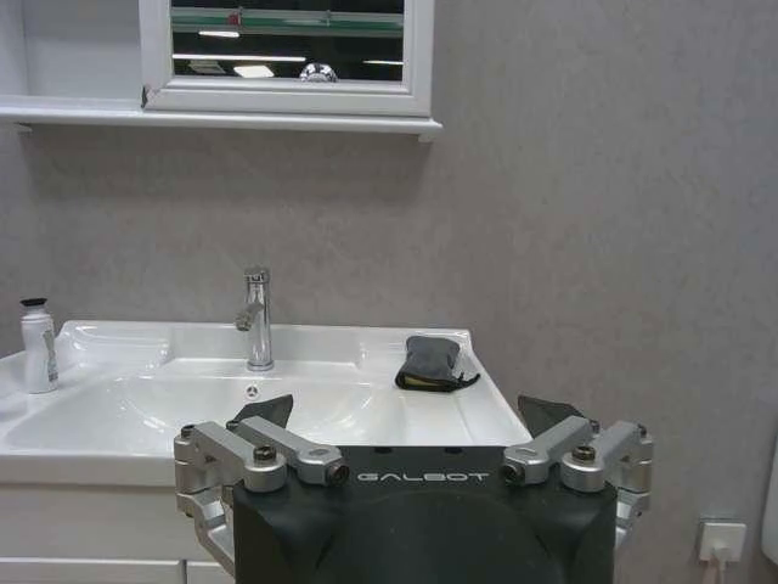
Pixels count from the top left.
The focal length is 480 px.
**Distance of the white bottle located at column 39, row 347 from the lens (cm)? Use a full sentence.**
Measured from the camera, the white bottle located at column 39, row 347 is 72.5 cm away.

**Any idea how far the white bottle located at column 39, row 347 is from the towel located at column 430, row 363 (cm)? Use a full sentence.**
The segment joining the white bottle located at column 39, row 347 and the towel located at column 430, row 363 has a length of 61.7 cm.

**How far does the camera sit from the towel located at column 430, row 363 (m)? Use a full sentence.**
From the lens, the towel located at column 430, row 363 is about 0.811 m away.

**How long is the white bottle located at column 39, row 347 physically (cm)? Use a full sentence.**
The length of the white bottle located at column 39, row 347 is about 14.8 cm.

